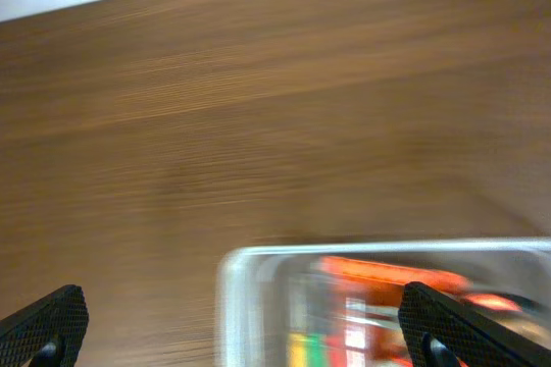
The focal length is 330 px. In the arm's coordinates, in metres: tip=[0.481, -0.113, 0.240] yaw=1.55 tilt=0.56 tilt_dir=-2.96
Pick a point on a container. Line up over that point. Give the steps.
Container: at (520, 266)
Where the gripper would land: (274, 240)
Error right in the picture: about 0.231 m
Error up in the picture: about -0.020 m
Picture right, in the arm's axes = (cos(yaw), sin(yaw)) = (cos(1.55), sin(1.55)) = (0.021, 1.000)
Picture up, in the arm's axes = (-sin(yaw), cos(yaw)) = (-1.000, 0.021)
Move = error right * picture right + error up * picture up = 0.231 * (0.021, 1.000) + (-0.020) * (-1.000, 0.021) = (0.025, 0.231) m
Target = tip + move = (0.481, -0.113) + (0.025, 0.231) = (0.506, 0.118) m
Distance to move = sqrt(0.025^2 + 0.231^2) = 0.232 m
Lined up before the move (within 0.02 m)? 0.232 >= 0.02, so no
